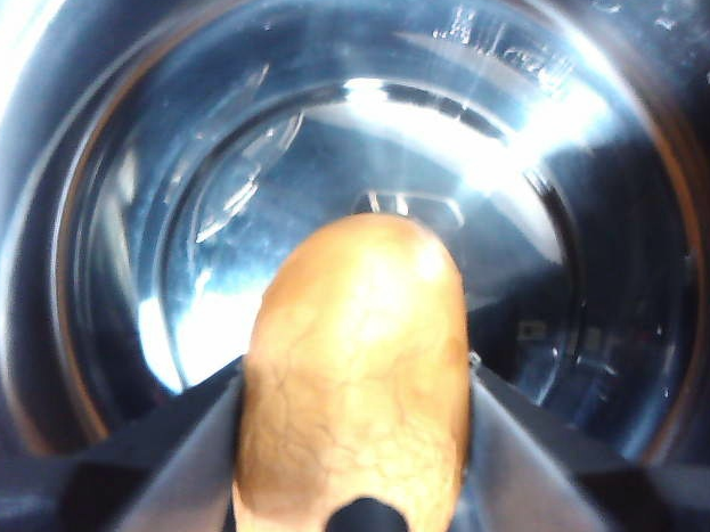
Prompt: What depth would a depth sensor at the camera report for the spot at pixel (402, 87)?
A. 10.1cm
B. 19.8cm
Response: B

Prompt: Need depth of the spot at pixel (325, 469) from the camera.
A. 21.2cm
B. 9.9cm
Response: B

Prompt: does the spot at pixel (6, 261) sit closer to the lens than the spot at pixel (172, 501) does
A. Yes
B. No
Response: B

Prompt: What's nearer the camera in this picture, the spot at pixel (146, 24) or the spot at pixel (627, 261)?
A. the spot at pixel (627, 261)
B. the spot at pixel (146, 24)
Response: B

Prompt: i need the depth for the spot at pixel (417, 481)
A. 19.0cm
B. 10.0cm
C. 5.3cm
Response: B

